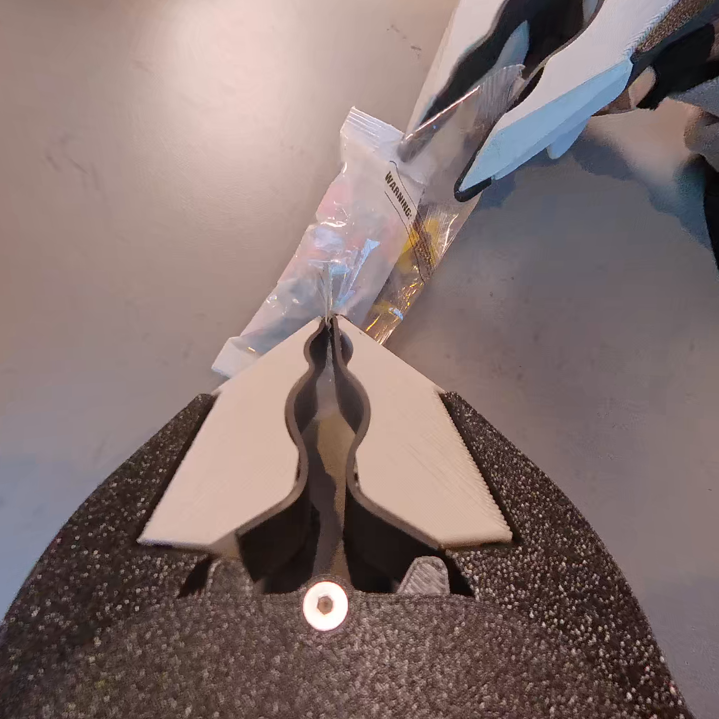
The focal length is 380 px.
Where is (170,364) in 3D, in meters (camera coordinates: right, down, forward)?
(-0.073, 0.002, 0.142)

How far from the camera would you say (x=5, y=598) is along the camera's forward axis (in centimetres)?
11.0

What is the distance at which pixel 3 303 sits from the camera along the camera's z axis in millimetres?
126

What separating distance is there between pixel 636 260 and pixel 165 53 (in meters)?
0.281

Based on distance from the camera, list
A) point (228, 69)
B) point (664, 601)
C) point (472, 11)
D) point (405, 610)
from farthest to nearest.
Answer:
point (664, 601)
point (228, 69)
point (472, 11)
point (405, 610)

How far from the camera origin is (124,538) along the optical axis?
61 mm

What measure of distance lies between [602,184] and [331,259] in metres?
0.207

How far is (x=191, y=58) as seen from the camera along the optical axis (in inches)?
6.77

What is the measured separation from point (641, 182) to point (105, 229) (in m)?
0.320

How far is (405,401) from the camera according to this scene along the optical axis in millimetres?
96

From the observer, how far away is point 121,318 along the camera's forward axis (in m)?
0.139

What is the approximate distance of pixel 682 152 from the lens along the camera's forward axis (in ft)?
0.969

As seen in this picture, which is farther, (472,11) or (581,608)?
(472,11)

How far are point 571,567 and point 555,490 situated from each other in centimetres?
1.5

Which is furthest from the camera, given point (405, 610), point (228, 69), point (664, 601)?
point (664, 601)

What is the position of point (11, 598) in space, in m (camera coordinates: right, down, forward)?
(-0.107, 0.073, 0.110)

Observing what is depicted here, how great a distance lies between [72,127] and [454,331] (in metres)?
0.185

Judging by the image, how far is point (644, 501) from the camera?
8.25 inches

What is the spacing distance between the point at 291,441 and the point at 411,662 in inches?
1.80

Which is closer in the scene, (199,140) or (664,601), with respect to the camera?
(199,140)

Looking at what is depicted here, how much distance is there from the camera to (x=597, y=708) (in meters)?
0.045

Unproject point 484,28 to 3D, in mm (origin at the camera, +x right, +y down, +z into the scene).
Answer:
(47, -127, 153)
